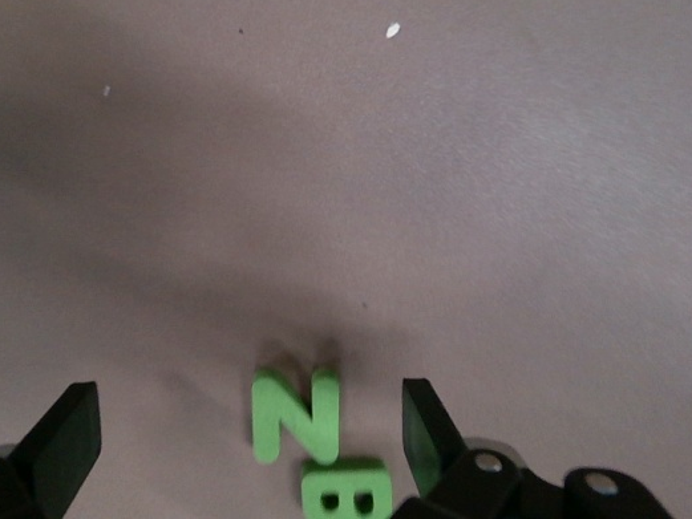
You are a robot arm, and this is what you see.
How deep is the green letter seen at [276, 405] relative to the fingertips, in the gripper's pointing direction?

Around 0.6cm to go.

